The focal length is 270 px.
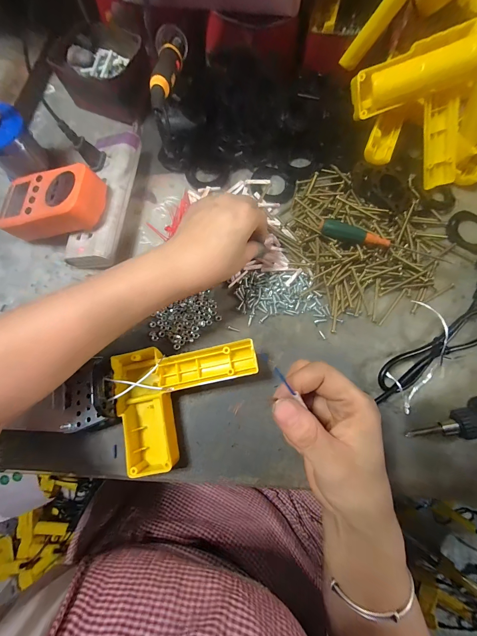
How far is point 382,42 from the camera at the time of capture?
1.166ft

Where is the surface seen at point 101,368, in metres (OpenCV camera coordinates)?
(-0.130, 0.048, 0.253)

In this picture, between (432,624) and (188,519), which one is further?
(432,624)

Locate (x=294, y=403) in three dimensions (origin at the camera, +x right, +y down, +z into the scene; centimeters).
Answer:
(3.6, 5.4, 16.9)

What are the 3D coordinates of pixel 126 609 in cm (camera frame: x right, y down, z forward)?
(-7.8, 20.3, 18.5)

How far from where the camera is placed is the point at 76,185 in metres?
0.269

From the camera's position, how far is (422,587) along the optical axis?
33.42 inches

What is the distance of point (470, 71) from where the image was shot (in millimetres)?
263

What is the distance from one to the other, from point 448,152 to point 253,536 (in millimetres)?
519

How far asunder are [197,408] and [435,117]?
42.4 cm

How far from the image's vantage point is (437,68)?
0.861ft

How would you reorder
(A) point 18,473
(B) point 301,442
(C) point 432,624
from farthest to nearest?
(C) point 432,624
(A) point 18,473
(B) point 301,442

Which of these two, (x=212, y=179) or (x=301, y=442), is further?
(x=212, y=179)

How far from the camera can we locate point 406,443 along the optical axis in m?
0.274

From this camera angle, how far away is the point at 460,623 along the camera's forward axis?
86.9 cm

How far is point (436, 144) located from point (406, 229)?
110mm

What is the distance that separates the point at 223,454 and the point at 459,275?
33.6 cm

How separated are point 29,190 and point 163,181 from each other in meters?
0.150

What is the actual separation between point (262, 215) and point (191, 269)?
0.283 feet

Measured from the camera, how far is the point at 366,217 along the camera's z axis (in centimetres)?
31.1

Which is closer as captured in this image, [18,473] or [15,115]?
[18,473]

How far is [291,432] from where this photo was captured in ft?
0.534

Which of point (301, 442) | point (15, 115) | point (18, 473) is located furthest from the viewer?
point (15, 115)
